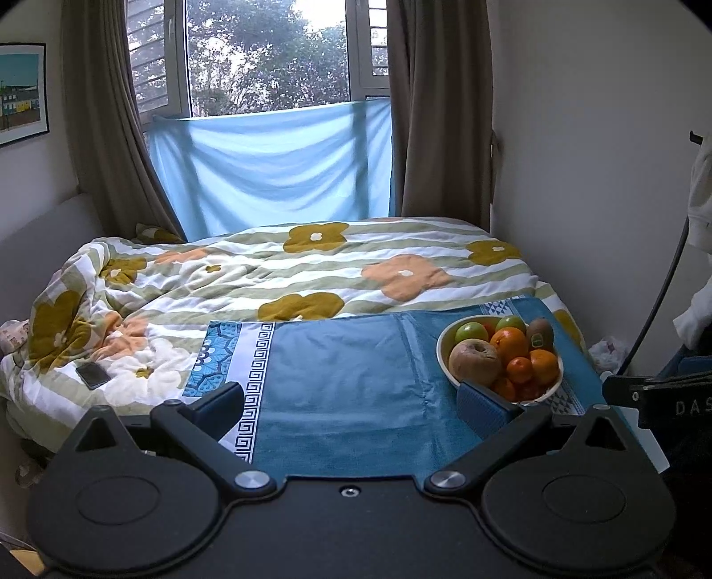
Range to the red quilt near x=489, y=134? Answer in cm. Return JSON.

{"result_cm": null}

Please give distance of pixel x=573, y=234 from the flowered quilt near x=289, y=272. Answer in cm. Return JSON.

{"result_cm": 106.0}

Pixel x=464, y=150 or the cloth near x=347, y=383: which one is farther away from the camera? Return JSON.

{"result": "pixel x=464, y=150"}

